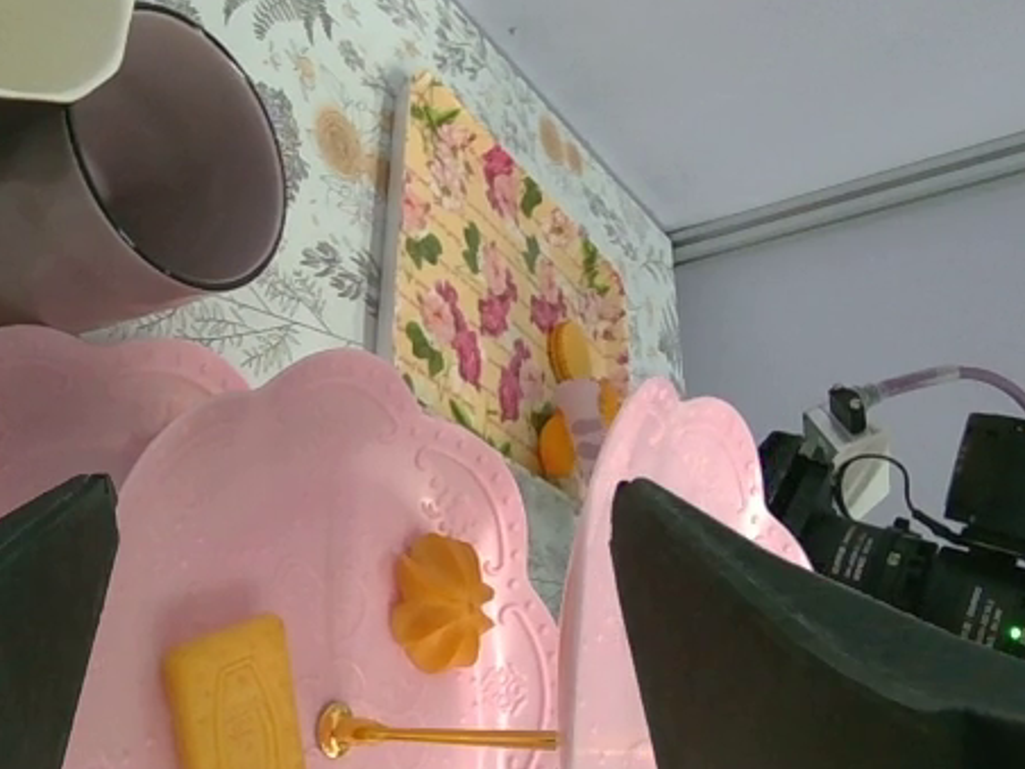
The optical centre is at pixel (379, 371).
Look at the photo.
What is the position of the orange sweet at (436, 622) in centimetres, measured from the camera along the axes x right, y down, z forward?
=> 1.7, 7.5, 29.0
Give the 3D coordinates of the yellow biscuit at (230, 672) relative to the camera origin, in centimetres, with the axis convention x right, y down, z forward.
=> -3.5, 7.1, 22.8
